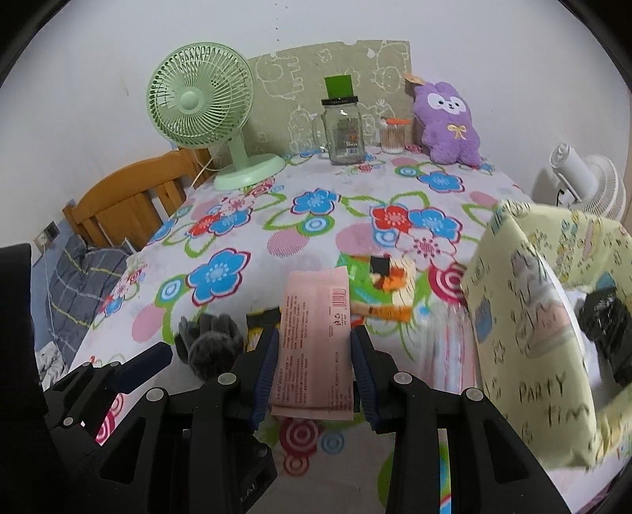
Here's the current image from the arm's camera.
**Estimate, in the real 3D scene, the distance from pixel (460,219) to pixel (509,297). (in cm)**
20.6

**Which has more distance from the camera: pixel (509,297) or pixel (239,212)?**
pixel (239,212)

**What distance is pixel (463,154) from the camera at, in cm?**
39.1

